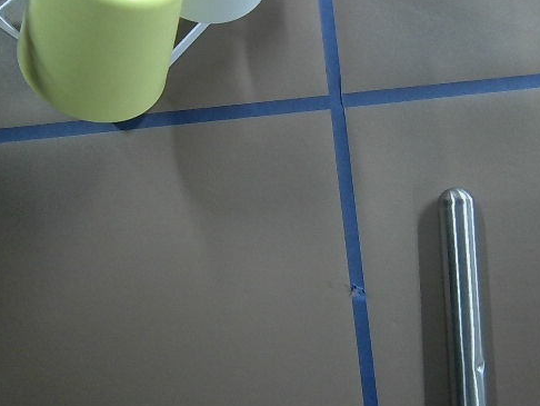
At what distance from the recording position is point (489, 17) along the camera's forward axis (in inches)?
14.38

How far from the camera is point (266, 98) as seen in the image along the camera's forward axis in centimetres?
36.1

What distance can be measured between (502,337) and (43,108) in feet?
1.170

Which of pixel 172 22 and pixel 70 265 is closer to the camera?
pixel 172 22

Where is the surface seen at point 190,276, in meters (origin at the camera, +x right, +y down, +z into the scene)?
(-0.055, 0.051, 0.357)

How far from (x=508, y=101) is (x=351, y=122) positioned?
11.3cm

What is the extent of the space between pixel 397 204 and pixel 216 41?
17.0 centimetres

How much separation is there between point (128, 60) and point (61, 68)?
3.1cm

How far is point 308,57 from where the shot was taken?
0.362 meters

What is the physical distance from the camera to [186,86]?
1.180 ft

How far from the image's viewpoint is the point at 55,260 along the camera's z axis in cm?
35.5

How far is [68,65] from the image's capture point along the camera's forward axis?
233 millimetres

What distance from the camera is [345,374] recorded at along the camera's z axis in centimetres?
35.9

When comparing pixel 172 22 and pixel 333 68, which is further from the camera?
pixel 333 68

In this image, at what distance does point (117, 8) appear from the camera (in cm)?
20.6

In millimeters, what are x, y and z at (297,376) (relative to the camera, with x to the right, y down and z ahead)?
(19, 120, 358)

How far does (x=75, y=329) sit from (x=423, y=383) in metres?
0.244

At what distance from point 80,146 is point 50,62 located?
0.415ft

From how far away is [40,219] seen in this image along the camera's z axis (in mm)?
355

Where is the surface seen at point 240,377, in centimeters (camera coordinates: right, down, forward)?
(-2.0, 12.0, 35.7)

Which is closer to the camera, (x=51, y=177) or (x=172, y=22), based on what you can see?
(x=172, y=22)
